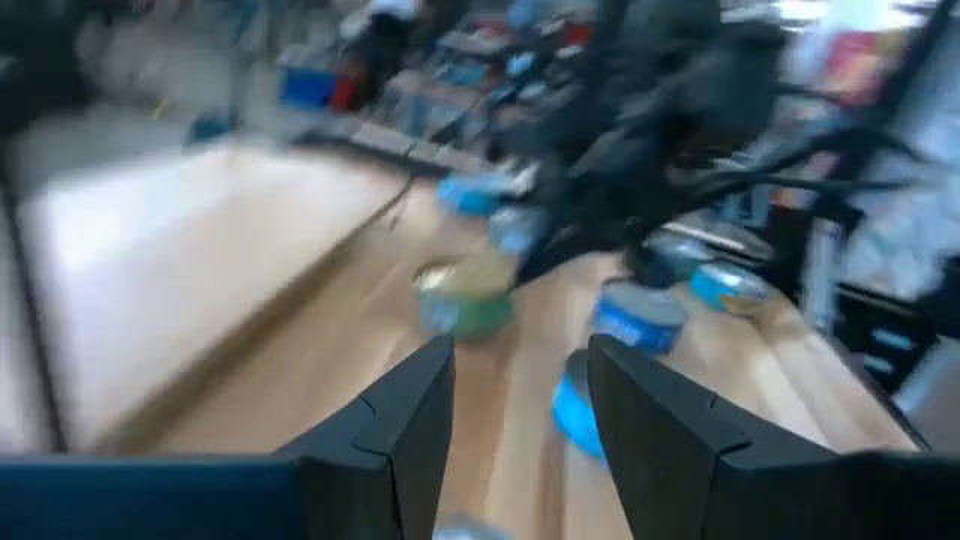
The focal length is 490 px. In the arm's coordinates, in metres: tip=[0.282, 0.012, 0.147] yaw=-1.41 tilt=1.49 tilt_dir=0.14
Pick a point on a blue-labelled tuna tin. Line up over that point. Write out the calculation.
Blue-labelled tuna tin: pixel (638, 314)
Where the gripper would land: below the image
Error right in the image ≈ 0.157 m
Error up in the image ≈ 0.293 m
Image right, in the arm's axes = (cos(yaw), sin(yaw)) = (cos(-1.41), sin(-1.41)) = (0.160, -0.987)
Image up, in the arm's axes = (-sin(yaw), cos(yaw)) = (0.987, 0.160)
Move = error right * image right + error up * image up = 0.157 * (0.160, -0.987) + 0.293 * (0.987, 0.160) = (0.314, -0.108) m
New position = tip + move = (0.282, 0.012) + (0.314, -0.108) = (0.596, -0.096) m
Length of the move = sqrt(0.314^2 + (-0.108)^2) = 0.332 m
Already lined up (within 0.02 m)? 0.332 >= 0.02, so no
